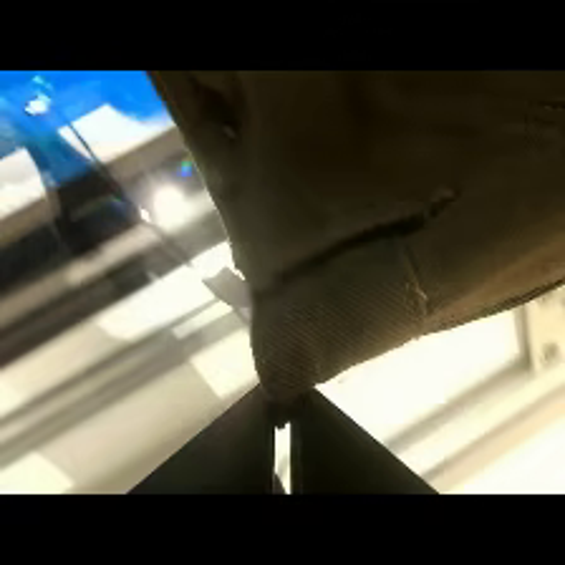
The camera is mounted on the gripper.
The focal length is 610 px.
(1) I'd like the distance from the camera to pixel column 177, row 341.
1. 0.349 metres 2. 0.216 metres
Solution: 1
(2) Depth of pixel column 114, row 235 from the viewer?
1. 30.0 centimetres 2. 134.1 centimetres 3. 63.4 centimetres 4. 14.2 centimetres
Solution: 1
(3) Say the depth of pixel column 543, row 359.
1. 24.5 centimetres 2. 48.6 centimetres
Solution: 2
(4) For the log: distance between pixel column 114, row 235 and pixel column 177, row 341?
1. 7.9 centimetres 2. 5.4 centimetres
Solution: 1
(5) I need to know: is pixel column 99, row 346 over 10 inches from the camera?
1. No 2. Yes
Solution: 2
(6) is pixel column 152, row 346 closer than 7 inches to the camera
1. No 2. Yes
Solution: 1
